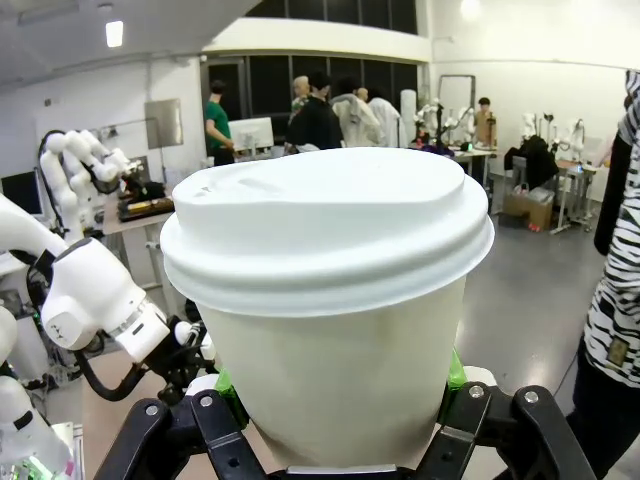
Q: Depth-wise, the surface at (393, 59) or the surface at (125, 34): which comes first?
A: The surface at (125, 34)
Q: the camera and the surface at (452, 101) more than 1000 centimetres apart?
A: Nope
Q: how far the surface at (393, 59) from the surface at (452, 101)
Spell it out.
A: One hundred seventy-one centimetres
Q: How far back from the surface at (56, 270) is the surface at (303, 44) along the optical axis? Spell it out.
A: Five hundred eighty-nine centimetres
